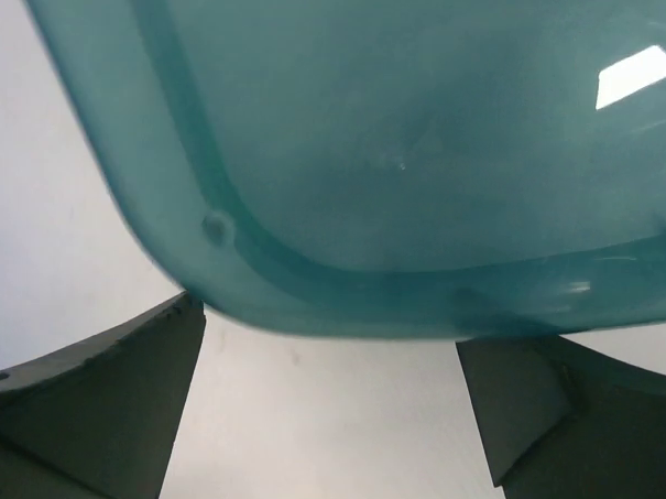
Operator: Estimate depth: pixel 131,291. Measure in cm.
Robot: Roughly 23.9 cm
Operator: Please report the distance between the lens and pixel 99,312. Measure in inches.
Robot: Roughly 10.0 in
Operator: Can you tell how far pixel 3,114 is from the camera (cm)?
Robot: Roughly 22.4 cm
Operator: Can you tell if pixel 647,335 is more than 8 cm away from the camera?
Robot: Yes
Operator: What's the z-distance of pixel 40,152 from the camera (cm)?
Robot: Roughly 22.5 cm
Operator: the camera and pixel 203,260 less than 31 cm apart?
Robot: Yes
